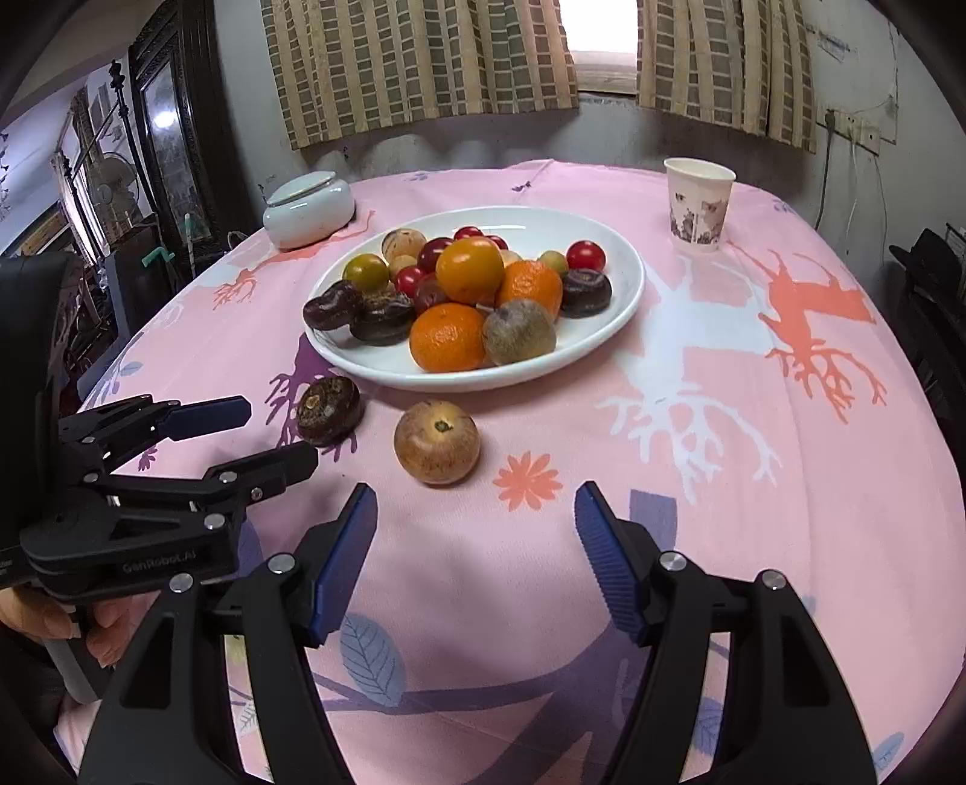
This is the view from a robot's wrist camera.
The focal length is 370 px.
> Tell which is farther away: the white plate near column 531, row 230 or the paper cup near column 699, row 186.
white plate
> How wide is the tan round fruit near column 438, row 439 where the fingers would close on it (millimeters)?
41
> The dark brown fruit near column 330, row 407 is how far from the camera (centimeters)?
19.5
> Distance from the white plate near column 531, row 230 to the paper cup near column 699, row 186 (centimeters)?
16.7
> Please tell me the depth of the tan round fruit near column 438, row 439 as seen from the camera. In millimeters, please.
166
